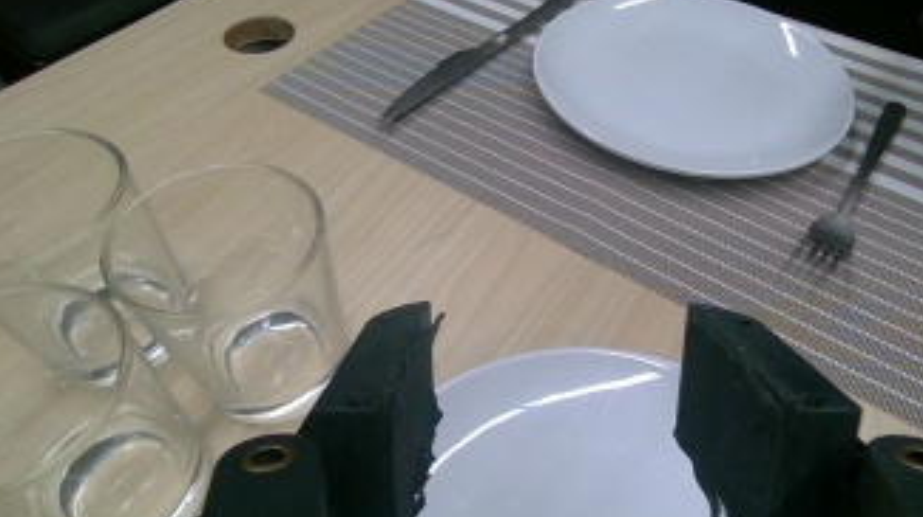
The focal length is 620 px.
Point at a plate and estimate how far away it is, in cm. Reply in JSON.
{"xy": [685, 78], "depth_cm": 40.9}
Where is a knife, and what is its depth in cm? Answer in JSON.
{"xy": [464, 61], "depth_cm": 41.6}
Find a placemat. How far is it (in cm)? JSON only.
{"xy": [915, 325], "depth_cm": 30.2}
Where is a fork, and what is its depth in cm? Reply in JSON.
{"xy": [833, 231], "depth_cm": 33.2}
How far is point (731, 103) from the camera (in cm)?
39.4
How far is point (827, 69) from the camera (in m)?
0.40
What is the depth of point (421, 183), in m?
0.35
